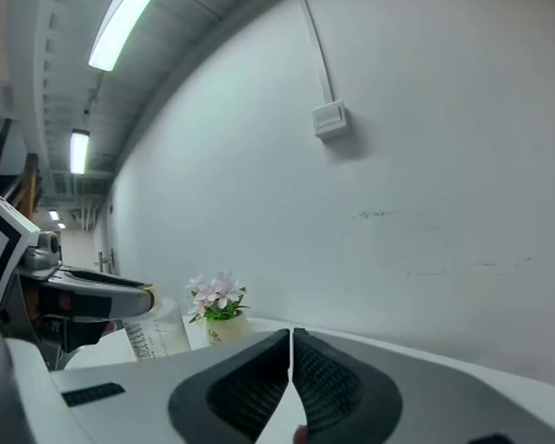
Q: Along the viewing direction, how far away is pixel (401, 351)?
A: About 0.289 m.
Q: Along the viewing direction, how far away is pixel (382, 169)?
A: About 0.385 m.
Q: Along the viewing direction, how far away is pixel (289, 190)?
A: About 0.534 m.
